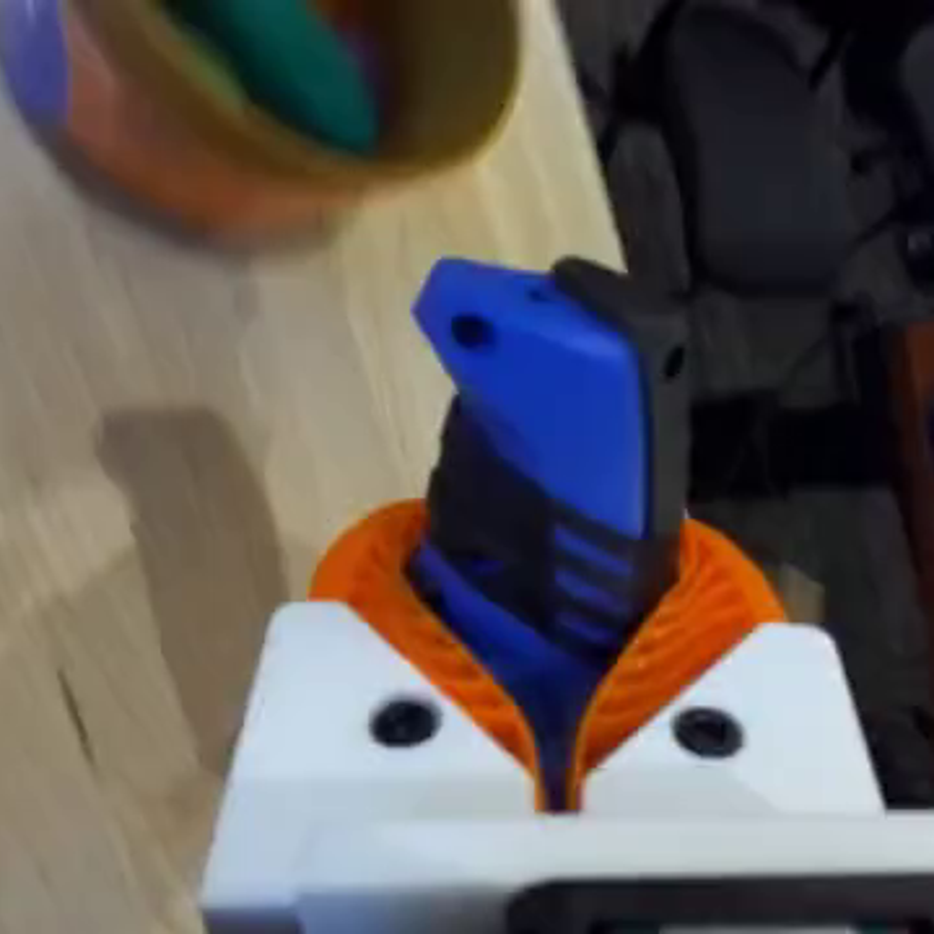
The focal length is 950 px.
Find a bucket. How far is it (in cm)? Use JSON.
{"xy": [214, 177], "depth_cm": 27.4}
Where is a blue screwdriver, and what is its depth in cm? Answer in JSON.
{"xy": [540, 481], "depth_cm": 16.2}
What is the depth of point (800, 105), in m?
1.45
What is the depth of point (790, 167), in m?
1.40
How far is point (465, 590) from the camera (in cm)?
17.2
